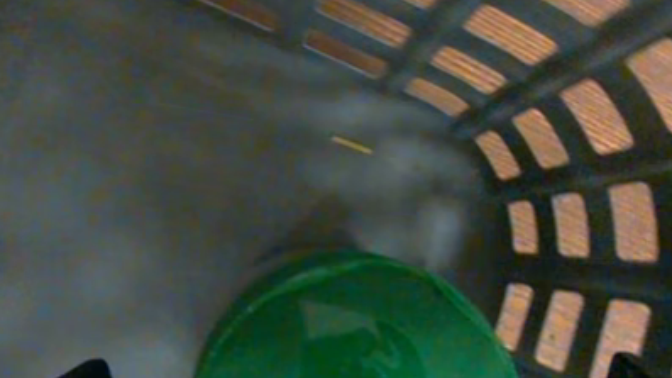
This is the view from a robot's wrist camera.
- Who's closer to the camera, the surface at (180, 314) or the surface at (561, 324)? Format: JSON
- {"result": "surface at (561, 324)"}
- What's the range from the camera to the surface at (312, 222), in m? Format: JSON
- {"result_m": 0.183}
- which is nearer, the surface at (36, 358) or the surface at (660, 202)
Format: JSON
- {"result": "surface at (660, 202)"}
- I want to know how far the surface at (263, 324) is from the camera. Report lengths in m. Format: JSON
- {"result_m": 0.103}
